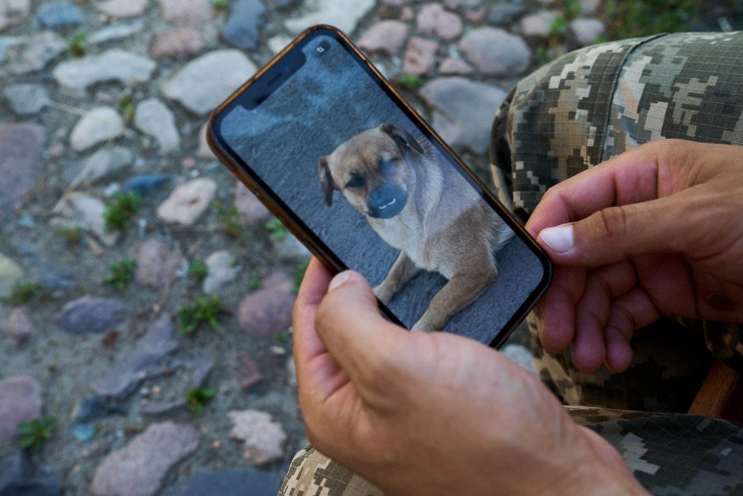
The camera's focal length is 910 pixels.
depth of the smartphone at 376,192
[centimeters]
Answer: 42.2 cm
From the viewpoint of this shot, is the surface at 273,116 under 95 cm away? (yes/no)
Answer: Yes
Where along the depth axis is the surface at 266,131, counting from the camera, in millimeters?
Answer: 393 mm
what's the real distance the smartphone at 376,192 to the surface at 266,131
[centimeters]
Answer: 6.1 cm
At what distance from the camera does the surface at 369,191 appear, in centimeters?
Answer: 41.9 cm
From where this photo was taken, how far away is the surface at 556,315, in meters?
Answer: 0.431 m
